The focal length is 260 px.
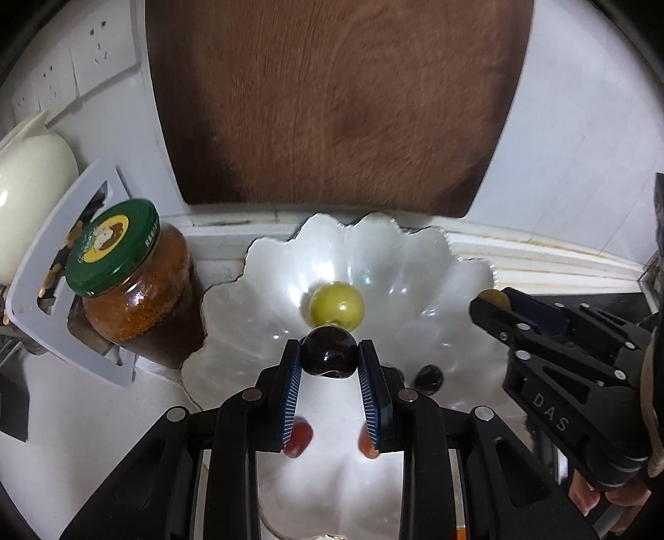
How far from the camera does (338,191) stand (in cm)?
19.8

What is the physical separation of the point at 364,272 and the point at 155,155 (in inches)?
9.74

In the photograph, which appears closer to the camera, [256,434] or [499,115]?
[256,434]

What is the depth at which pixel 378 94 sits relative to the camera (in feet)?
0.435

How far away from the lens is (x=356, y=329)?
240 millimetres

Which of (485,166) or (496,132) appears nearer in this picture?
(496,132)

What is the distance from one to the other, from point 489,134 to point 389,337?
0.662 feet

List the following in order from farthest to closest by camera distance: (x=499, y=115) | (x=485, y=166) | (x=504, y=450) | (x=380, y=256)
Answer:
(x=380, y=256), (x=485, y=166), (x=499, y=115), (x=504, y=450)

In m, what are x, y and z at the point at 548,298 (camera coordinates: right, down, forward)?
(0.322, 0.024, 0.270)

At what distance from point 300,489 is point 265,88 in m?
0.277

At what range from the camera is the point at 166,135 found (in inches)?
5.75

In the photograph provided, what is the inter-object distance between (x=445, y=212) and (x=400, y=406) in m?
0.191

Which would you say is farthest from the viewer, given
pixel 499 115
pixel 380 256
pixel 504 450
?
pixel 380 256

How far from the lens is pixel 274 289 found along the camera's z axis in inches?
8.82

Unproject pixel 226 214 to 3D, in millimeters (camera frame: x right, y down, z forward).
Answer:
(-113, -74, 260)

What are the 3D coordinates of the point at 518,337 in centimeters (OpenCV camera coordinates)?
(9.1, 2.6, 9.5)

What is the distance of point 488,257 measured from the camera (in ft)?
0.942

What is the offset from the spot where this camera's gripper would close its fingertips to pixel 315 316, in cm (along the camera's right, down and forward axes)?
(-1.1, -0.6, 8.1)

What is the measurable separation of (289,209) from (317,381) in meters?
0.171

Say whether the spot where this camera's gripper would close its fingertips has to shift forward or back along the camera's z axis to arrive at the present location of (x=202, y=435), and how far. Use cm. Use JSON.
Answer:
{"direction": "back", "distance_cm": 7.1}

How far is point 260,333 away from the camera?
0.699ft

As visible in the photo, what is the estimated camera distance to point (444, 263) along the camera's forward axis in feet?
0.788

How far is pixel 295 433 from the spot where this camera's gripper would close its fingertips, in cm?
9.2

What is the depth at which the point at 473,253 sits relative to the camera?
0.282 m

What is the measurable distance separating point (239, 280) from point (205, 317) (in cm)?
4.4

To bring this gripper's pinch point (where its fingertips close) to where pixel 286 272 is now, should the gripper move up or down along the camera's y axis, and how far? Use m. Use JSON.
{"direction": "up", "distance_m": 0.044}

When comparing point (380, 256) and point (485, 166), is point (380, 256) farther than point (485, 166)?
Yes
